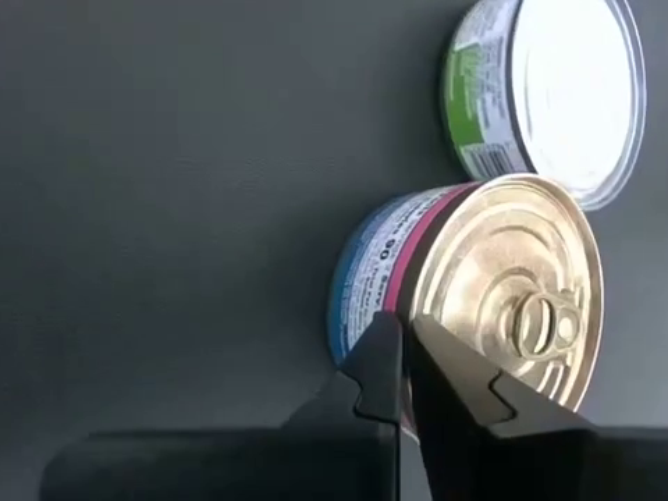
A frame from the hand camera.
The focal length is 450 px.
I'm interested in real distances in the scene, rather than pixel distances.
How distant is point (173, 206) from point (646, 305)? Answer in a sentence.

The actual distance between point (646, 305) and point (173, 206) is close to 0.269 m.

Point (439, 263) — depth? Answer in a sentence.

The camera is separated from point (439, 263) by 0.110 m.

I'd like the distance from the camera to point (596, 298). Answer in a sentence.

Point (596, 298) is at a depth of 0.140 m.

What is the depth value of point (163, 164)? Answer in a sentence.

The picture puts point (163, 164) at a depth of 0.111 m.

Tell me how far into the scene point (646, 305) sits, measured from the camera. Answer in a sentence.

The picture puts point (646, 305) at a depth of 0.255 m.

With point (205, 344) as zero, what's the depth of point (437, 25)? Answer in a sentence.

With point (205, 344) set to zero depth, point (437, 25) sits at 0.035 m.

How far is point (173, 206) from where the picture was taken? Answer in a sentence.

The depth of point (173, 206) is 0.113 m.

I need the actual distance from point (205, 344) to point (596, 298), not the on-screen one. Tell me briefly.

Straight-line distance, point (205, 344) to point (596, 298): 0.120 m.

